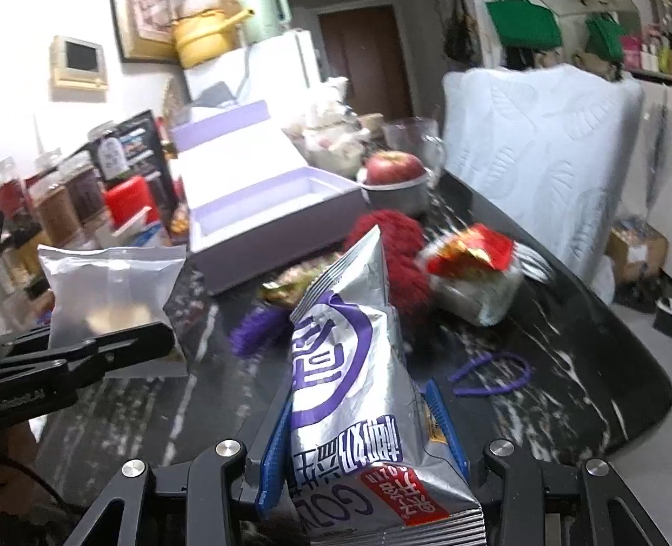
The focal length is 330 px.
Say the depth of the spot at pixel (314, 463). approximately 7.6 centimetres
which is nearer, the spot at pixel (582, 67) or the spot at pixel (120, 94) the spot at pixel (120, 94)
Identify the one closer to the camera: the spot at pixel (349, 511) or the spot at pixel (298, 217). the spot at pixel (349, 511)
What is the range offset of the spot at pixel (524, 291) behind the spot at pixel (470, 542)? approximately 20.7 centimetres
